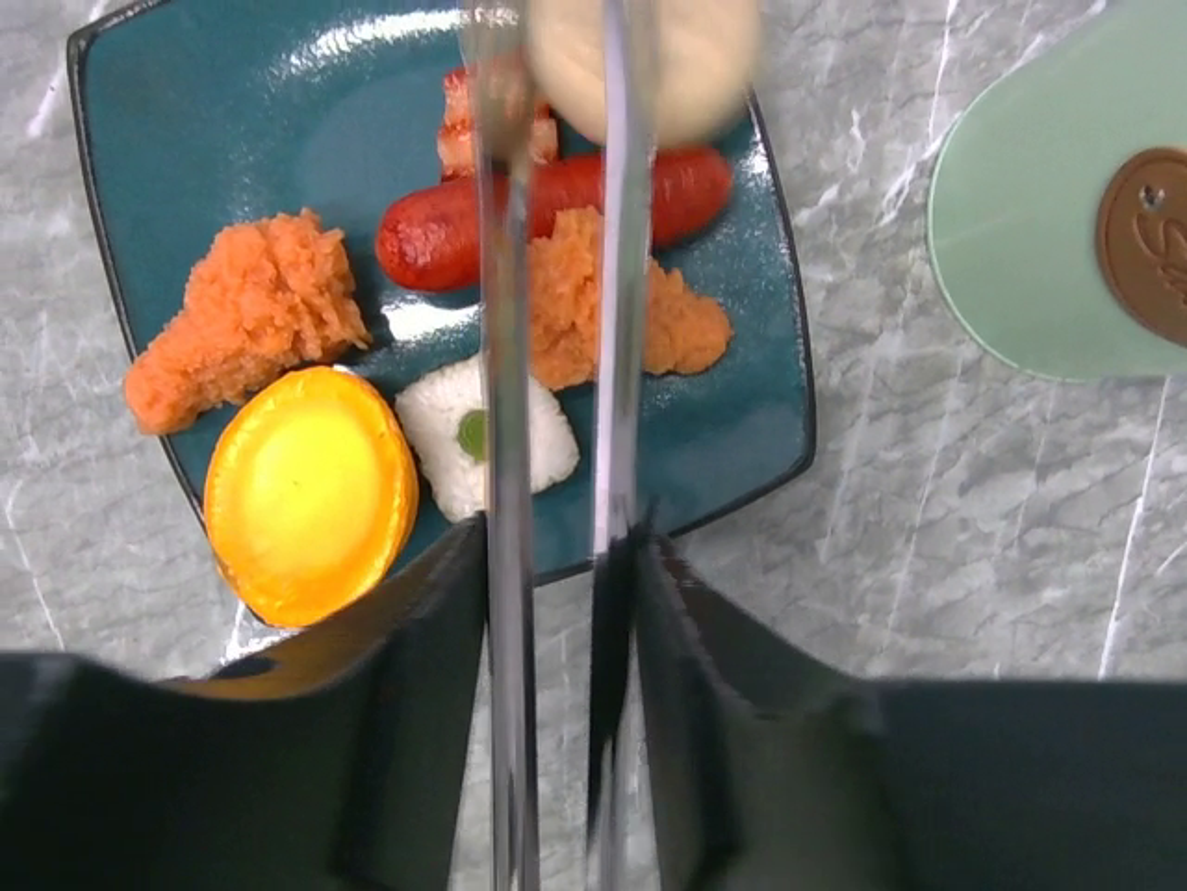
Let's figure out how wide the food near (x=269, y=307) is. (in cm) Reply in plain English. -> I'd say 3.7 centimetres.
Quick question, how long is the food near (x=269, y=307)? (in cm) Reply in plain English. -> It comes to about 5.9 centimetres.
Tell me how far it is between the food near (x=269, y=307) and the red sausage near (x=427, y=240). (in cm) Reply in plain English. -> I get 4.1 centimetres.
What's the depth of the food near (x=269, y=307) in this frame? (in cm) Reply in plain English. -> The camera is 17.5 centimetres from the food near (x=269, y=307).
